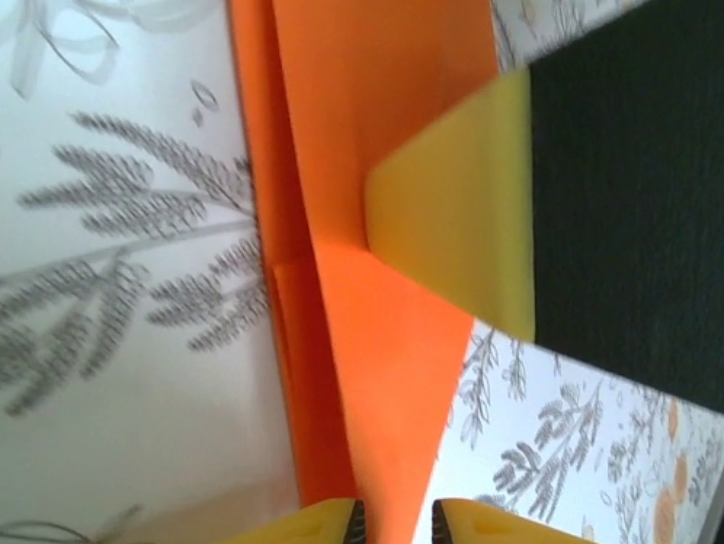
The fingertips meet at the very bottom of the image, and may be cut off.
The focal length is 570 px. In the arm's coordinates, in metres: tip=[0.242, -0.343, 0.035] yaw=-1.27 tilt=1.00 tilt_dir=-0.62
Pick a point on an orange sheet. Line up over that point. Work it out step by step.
Orange sheet: pixel (381, 45)
Going straight down, the gripper lands at: (316, 504)
Error right in the image ~ 0.012 m
Error up in the image ~ 0.094 m
Image right, in the arm's axes = (cos(yaw), sin(yaw)) = (cos(-1.27), sin(-1.27)) = (0.296, -0.955)
Image up, in the arm's axes = (-sin(yaw), cos(yaw)) = (0.955, 0.296)
Move = error right * image right + error up * image up = 0.012 * (0.296, -0.955) + 0.094 * (0.955, 0.296) = (0.093, 0.016) m
Goal = tip + move = (0.242, -0.343) + (0.093, 0.016) = (0.335, -0.327) m
Length of the move = sqrt(0.093**2 + 0.016**2) = 0.094 m
Lined up already (within 0.02 m)? 0.094 >= 0.02, so no
